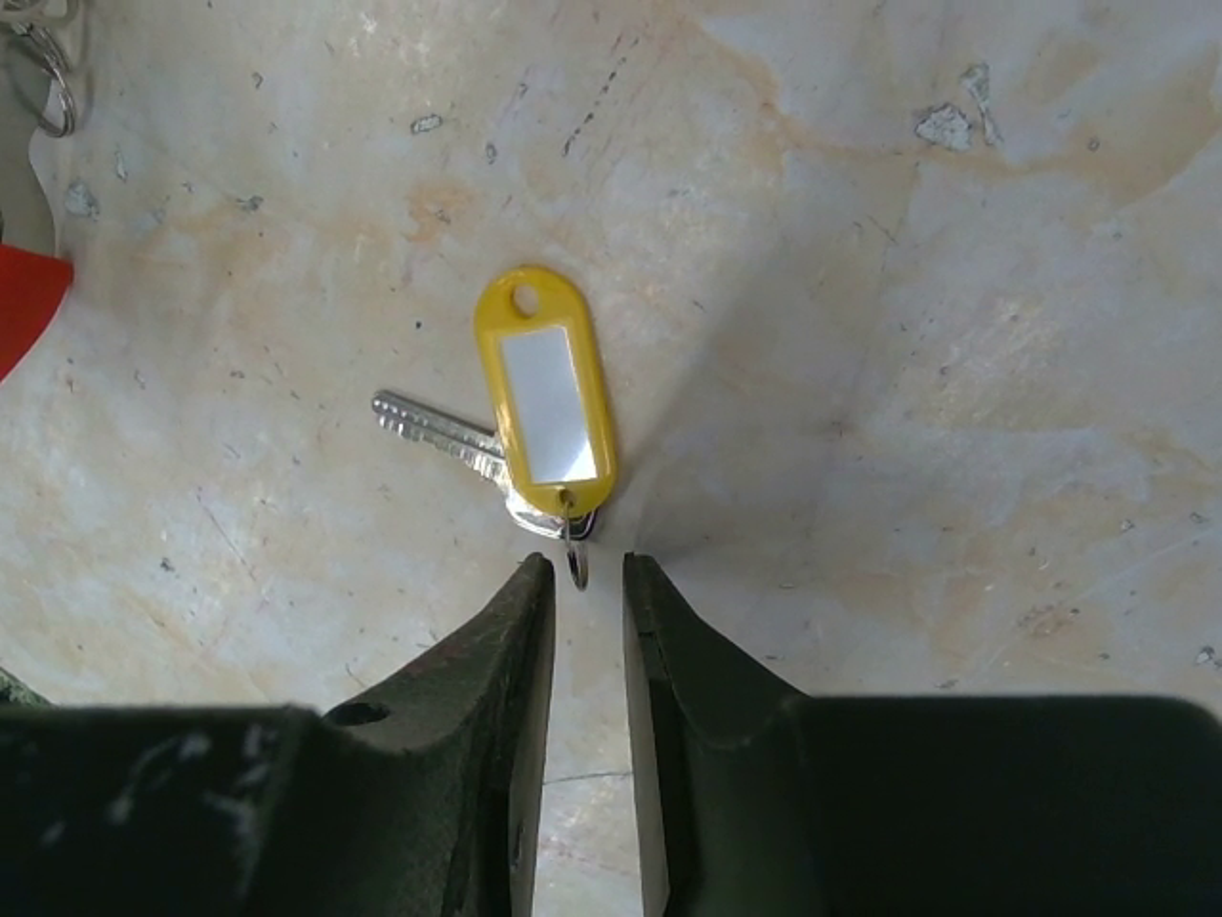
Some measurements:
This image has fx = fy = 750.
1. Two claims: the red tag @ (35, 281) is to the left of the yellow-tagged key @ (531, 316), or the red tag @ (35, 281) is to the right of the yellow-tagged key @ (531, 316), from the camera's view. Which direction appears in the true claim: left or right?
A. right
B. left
B. left
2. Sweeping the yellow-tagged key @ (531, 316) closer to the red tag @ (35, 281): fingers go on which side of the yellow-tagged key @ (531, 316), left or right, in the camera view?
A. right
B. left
A. right
